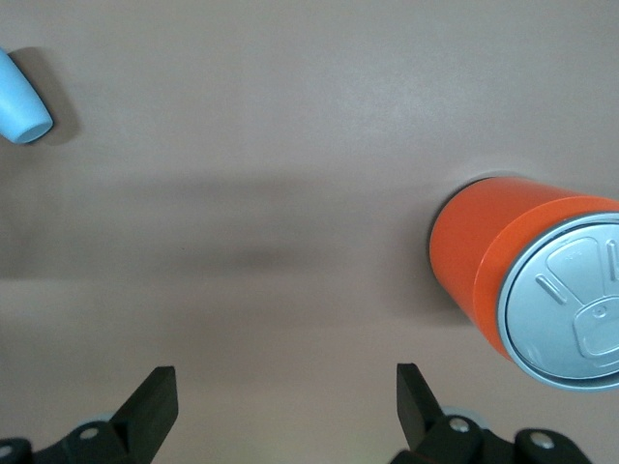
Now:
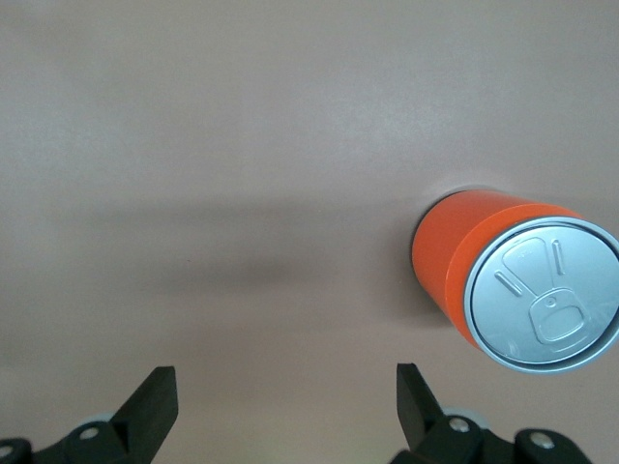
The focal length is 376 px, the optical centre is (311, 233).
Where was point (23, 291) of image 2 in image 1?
[1, 278]
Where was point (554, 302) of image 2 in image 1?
[604, 311]
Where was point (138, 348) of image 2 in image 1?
[128, 341]
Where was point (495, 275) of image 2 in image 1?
[537, 279]
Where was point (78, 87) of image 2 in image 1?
[55, 49]
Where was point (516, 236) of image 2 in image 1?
[565, 234]
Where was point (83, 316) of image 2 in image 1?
[67, 306]
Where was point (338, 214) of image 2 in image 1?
[349, 200]
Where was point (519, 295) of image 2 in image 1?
[563, 303]
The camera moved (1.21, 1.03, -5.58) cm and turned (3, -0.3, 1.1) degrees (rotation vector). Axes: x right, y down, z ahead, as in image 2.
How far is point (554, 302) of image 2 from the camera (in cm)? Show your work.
Same point in image 1: (604, 311)
Lens distortion: small
Corrected for the turn = (604, 311) rotated by (-3, 0.3, -1.1) degrees = (612, 326)
Parallax in x = 612 - 554 = 58 px
Pixels from centre = 612 - 311 = 301 px
Depth = (focal length * move right - pixels from centre * move ahead) / parallax = (376 * 1.21 - 301 * (-5.58)) / 58 = (454.96 - (-1679.58)) / 58 = 2134.54 / 58 = 36.8 cm
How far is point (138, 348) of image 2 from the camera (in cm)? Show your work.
Same point in image 1: (128, 341)
Lens distortion: small
Corrected for the turn = (128, 341) rotated by (-3, 0.3, -1.1) degrees = (130, 366)
Parallax in y = 366 - 348 = 18 px
Pixels from centre = 366 - 233 = 133 px
Depth = (focal length * move down - pixels from centre * move ahead) / parallax = (376 * 1.03 - 133 * (-5.58)) / 18 = (387.28 - (-742.14)) / 18 = 1129.42 / 18 = 62.7 cm
